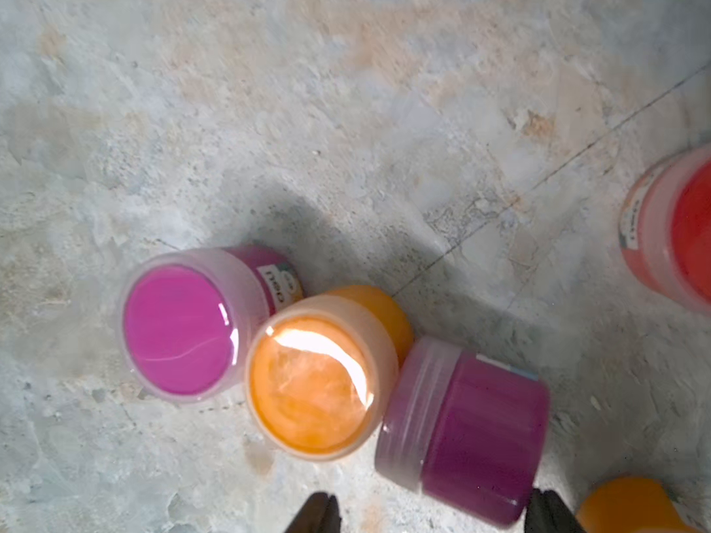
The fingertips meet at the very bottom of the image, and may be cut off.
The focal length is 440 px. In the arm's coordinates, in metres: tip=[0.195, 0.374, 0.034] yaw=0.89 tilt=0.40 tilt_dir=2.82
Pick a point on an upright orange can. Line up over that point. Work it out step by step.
Upright orange can: at (311, 386)
Going straight down, the gripper lands at: (426, 508)
Error right in the picture ~ -0.026 m
Error up in the picture ~ 0.025 m
Picture right, in the arm's axes = (cos(yaw), sin(yaw)) = (cos(0.89), sin(0.89)) = (0.629, 0.777)
Picture up, in the arm's axes = (-sin(yaw), cos(yaw)) = (-0.777, 0.629)
Move = error right * picture right + error up * picture up = -0.026 * (0.629, 0.777) + 0.025 * (-0.777, 0.629) = (-0.036, -0.004) m
Target = tip + move = (0.195, 0.374) + (-0.036, -0.004) = (0.159, 0.370) m
Length of the move = sqrt((-0.036)**2 + (-0.004)**2) = 0.036 m
Lined up already (within 0.02 m)? 0.036 >= 0.02, so no
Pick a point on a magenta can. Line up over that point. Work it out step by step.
Magenta can: at (464, 431)
Going straight down, the gripper lands at: (426, 508)
Error right in the picture ~ 0.008 m
Error up in the picture ~ 0.018 m
Picture right, in the arm's axes = (cos(yaw), sin(yaw)) = (cos(0.89), sin(0.89)) = (0.629, 0.777)
Picture up, in the arm's axes = (-sin(yaw), cos(yaw)) = (-0.777, 0.629)
Move = error right * picture right + error up * picture up = 0.008 * (0.629, 0.777) + 0.018 * (-0.777, 0.629) = (-0.009, 0.018) m
Target = tip + move = (0.195, 0.374) + (-0.009, 0.018) = (0.186, 0.392) m
Length of the move = sqrt((-0.009)**2 + 0.018**2) = 0.02012 m
Lined up already (within 0.02 m)? 0.02012 >= 0.02, so no
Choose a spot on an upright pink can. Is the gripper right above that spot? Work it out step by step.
Upright pink can: at (183, 329)
Going straight down, the gripper lands at: (426, 508)
Error right in the picture ~ -0.057 m
Error up in the picture ~ 0.036 m
Picture right, in the arm's axes = (cos(yaw), sin(yaw)) = (cos(0.89), sin(0.89)) = (0.629, 0.777)
Picture up, in the arm's axes = (-sin(yaw), cos(yaw)) = (-0.777, 0.629)
Move = error right * picture right + error up * picture up = -0.057 * (0.629, 0.777) + 0.036 * (-0.777, 0.629) = (-0.064, -0.022) m
Target = tip + move = (0.195, 0.374) + (-0.064, -0.022) = (0.131, 0.352) m
Length of the move = sqrt((-0.064)**2 + (-0.022)**2) = 0.068 m
Lined up (within 0.02 m)? 0.068 >= 0.02, so no
